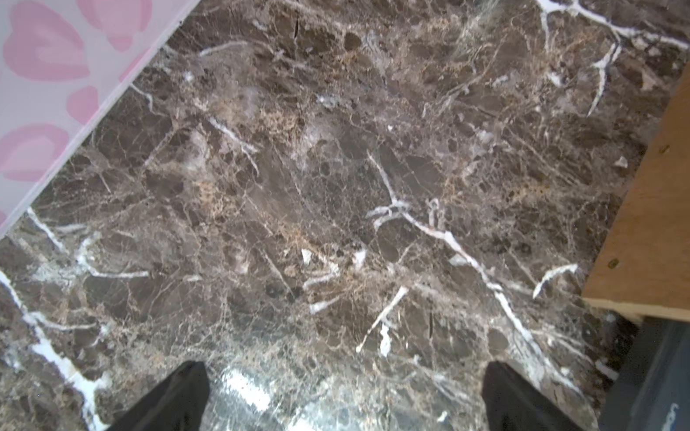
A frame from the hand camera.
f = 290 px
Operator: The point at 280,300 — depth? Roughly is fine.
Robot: 9 in.
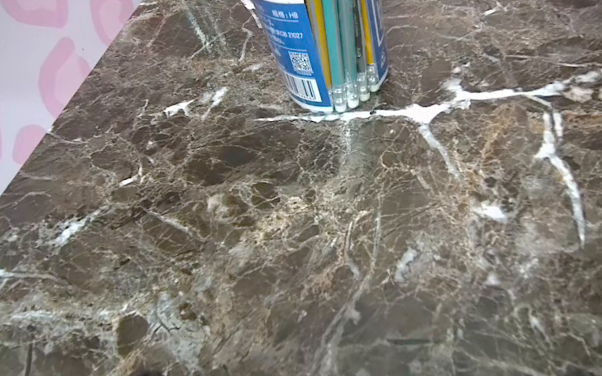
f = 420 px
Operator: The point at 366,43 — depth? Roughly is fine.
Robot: 8 in.
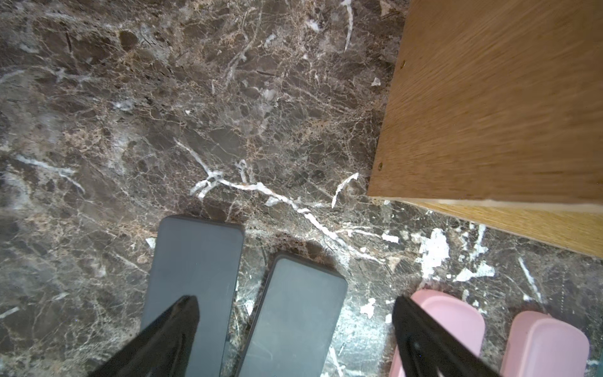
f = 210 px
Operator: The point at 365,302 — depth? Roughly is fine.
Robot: 8 in.
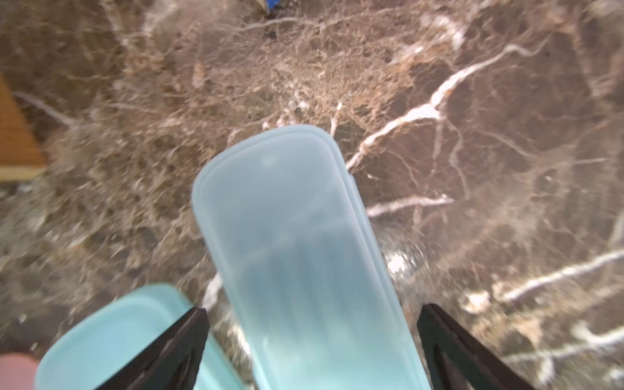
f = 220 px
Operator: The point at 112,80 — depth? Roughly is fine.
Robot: 5 in.
